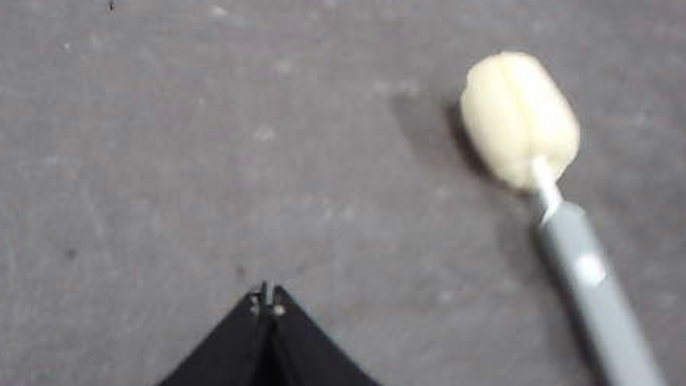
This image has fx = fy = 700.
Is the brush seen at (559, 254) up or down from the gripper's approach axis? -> Go down.
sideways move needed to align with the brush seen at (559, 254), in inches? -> Roughly 5.5 inches right.
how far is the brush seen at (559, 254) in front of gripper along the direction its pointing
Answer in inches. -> It's 7.5 inches.
